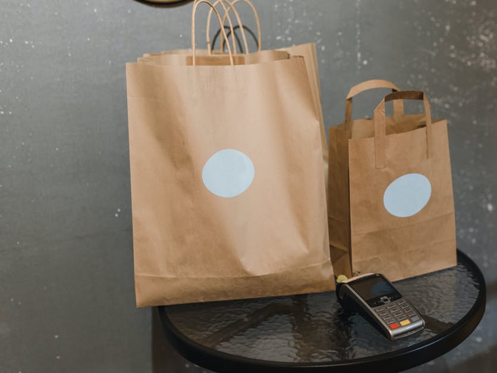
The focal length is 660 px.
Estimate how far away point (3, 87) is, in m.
1.237
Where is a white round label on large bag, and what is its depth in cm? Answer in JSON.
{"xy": [227, 173], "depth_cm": 110.2}
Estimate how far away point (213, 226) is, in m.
1.113
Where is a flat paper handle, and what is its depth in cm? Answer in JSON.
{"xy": [381, 122], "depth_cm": 119.4}
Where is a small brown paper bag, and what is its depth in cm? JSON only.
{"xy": [391, 191], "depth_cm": 121.5}
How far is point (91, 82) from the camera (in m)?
1.297
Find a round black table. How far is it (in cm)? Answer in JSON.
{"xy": [326, 327], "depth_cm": 112.0}
